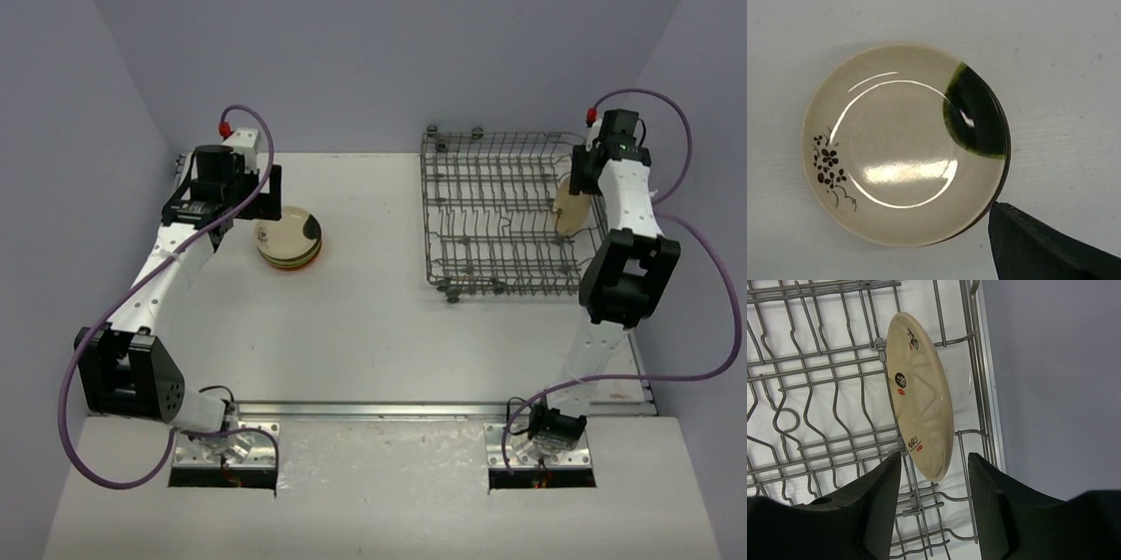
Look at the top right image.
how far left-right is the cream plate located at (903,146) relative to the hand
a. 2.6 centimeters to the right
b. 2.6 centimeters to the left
a. 2.6 centimeters to the right
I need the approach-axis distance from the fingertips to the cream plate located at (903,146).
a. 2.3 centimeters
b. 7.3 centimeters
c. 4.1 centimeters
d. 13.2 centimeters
d. 13.2 centimeters
